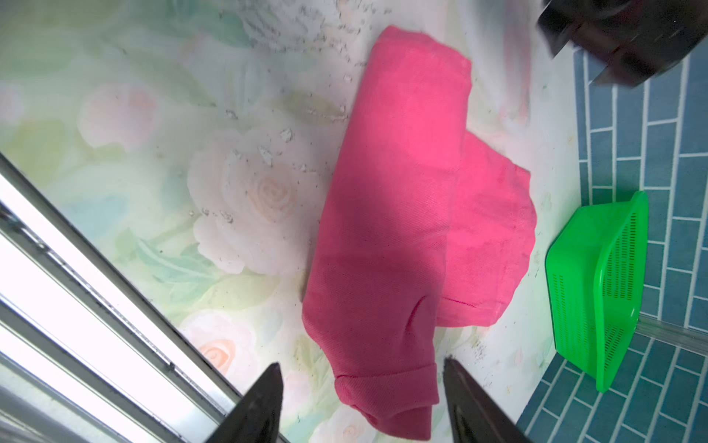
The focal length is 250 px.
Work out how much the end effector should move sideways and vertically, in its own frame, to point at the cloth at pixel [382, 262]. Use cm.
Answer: Move the gripper 2.1 cm right and 2.8 cm down.
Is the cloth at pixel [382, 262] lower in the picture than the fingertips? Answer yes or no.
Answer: No.
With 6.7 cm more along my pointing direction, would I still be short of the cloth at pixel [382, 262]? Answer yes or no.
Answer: Yes
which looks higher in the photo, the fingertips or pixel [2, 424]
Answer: The fingertips are higher in the photo.
